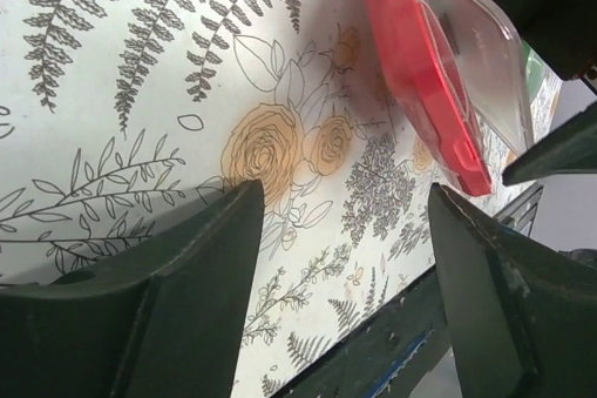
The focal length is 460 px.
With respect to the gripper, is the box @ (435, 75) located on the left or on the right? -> Going by the photo, right.
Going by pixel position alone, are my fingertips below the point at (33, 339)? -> No.
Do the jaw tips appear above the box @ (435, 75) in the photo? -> No.
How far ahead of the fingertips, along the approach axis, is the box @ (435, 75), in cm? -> 1.7 cm.
